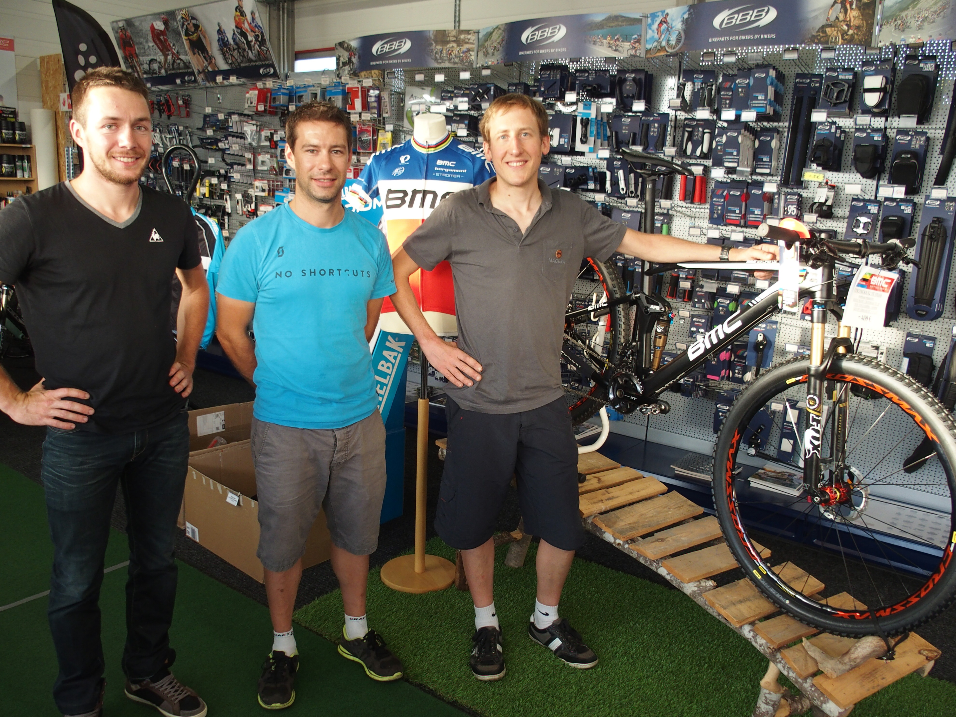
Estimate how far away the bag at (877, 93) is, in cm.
329.9
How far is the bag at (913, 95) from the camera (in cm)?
321.1
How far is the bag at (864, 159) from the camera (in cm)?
335.1
